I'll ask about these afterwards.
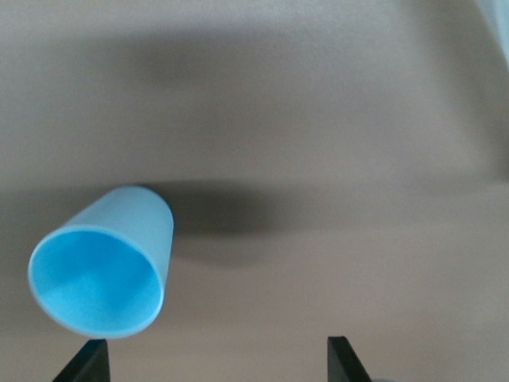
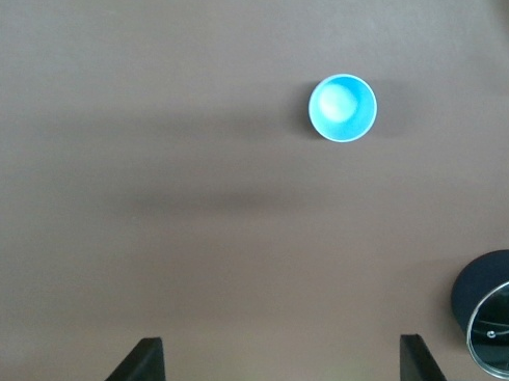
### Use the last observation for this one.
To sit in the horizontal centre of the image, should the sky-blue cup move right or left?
Left

